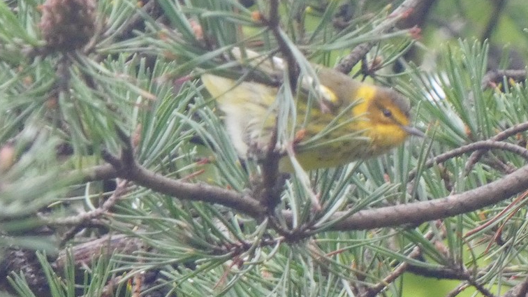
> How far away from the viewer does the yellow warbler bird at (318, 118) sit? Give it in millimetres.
573 mm
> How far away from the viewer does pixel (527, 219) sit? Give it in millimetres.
564 mm
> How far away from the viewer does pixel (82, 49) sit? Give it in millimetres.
418 mm
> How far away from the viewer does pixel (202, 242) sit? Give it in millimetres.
493 mm
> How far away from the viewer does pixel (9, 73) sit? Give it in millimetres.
419 mm
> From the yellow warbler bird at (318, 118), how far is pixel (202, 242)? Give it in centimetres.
10.0 cm
